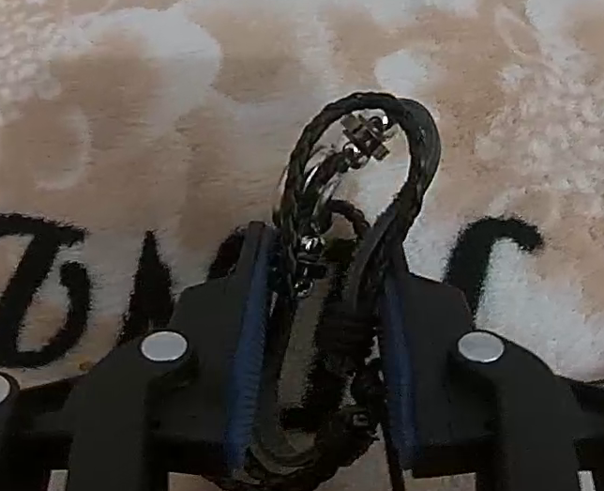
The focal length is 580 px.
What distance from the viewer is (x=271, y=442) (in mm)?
110

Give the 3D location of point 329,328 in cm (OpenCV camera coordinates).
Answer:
(0.5, 1.6, 10.8)

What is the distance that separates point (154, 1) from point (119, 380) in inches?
5.80

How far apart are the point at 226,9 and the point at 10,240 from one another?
10.0cm

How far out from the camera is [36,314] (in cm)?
13.7

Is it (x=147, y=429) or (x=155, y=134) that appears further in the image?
(x=155, y=134)

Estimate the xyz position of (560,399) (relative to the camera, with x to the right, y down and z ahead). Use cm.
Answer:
(3.3, 2.2, 6.9)

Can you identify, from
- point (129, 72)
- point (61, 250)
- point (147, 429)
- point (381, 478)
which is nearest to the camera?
point (147, 429)

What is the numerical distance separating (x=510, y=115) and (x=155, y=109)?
103 millimetres

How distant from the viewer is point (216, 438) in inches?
2.72

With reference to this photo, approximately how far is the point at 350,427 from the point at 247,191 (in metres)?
0.069

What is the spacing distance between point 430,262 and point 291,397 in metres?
0.047

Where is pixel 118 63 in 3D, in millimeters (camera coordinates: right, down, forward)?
(-58, -55, 168)

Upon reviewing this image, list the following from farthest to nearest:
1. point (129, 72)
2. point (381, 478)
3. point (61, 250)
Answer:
point (129, 72)
point (61, 250)
point (381, 478)

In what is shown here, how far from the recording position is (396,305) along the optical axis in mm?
92

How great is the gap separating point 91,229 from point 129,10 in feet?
0.263

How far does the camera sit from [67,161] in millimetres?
155

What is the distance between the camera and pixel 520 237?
0.141 m

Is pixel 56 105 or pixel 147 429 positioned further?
pixel 56 105

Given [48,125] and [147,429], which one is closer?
[147,429]

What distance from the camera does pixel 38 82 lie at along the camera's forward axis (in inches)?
6.56

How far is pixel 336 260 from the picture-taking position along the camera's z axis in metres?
0.122

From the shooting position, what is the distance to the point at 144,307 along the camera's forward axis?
0.138m
